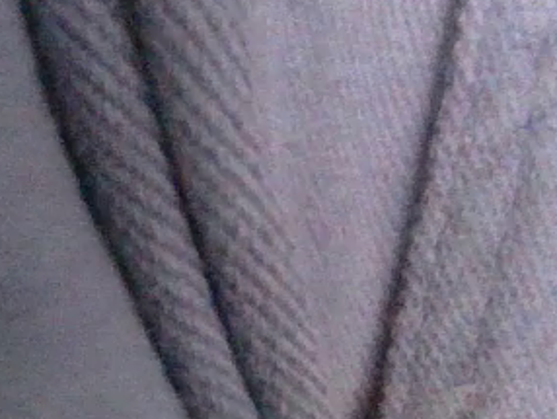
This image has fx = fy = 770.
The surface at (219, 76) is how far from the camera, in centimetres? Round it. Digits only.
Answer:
7
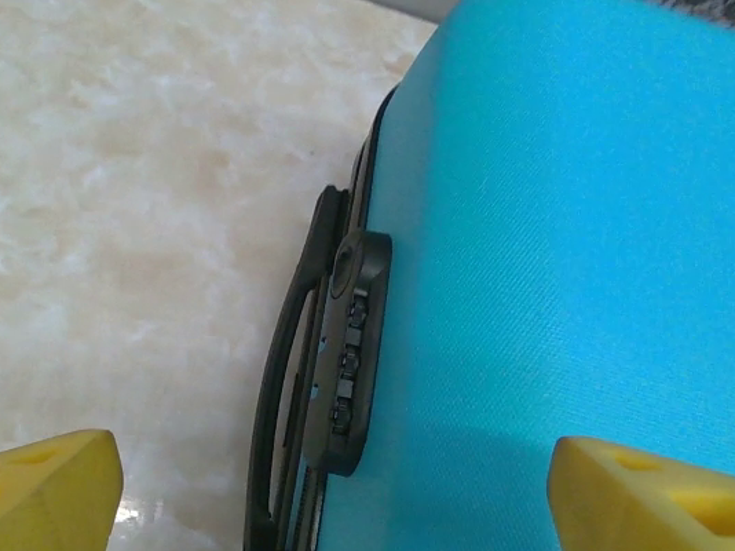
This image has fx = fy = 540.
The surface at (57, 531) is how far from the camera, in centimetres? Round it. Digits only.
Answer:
7
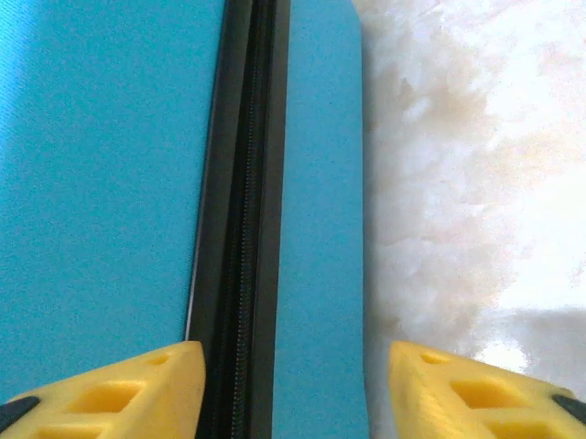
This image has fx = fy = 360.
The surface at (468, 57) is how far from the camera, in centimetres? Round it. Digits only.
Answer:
20
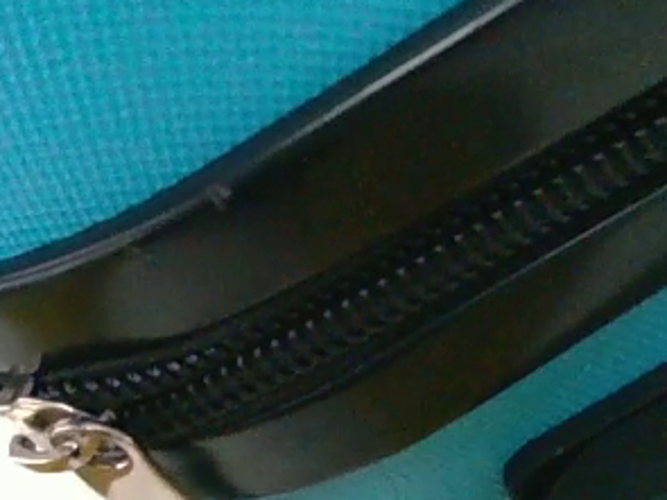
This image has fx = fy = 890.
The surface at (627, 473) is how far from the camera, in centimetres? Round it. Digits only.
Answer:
8
